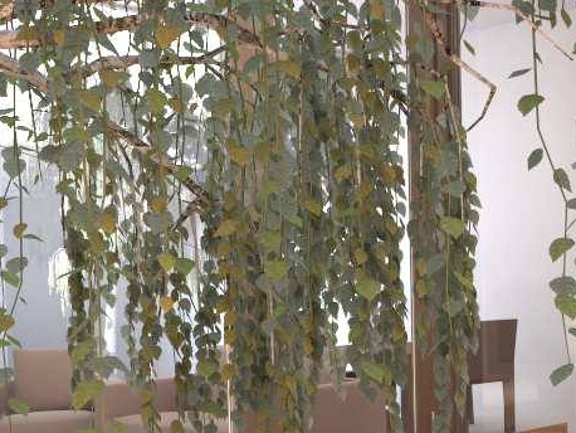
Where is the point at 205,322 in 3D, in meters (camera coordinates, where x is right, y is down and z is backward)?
(-0.12, 0.16, -1.67)

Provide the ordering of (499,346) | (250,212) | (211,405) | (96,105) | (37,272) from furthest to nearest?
1. (499,346)
2. (250,212)
3. (37,272)
4. (211,405)
5. (96,105)

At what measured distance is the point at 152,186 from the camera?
1857 mm

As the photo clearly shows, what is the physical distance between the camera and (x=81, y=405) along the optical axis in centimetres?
68

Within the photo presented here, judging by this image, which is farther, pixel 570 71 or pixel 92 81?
pixel 570 71

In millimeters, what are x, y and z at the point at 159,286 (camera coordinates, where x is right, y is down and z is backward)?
(-192, 111, -1771)

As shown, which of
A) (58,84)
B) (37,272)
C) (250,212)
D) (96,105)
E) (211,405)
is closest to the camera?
(96,105)

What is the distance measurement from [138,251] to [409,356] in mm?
3133

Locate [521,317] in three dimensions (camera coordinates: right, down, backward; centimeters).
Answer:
(98, 43, -451)

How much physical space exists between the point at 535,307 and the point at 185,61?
3.05 m

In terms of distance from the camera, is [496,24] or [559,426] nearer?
[559,426]

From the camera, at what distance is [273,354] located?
1626mm

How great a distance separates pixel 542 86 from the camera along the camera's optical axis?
14.7 ft

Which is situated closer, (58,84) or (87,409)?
(58,84)

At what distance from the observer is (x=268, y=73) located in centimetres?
107

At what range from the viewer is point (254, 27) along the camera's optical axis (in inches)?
74.4

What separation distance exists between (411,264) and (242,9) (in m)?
3.81

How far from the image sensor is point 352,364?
57.4 inches

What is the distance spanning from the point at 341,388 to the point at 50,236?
78.9 inches

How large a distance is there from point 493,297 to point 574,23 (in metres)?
1.22

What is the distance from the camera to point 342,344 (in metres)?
4.47

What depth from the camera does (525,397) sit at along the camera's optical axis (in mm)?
4475

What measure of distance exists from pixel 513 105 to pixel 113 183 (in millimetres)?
3051
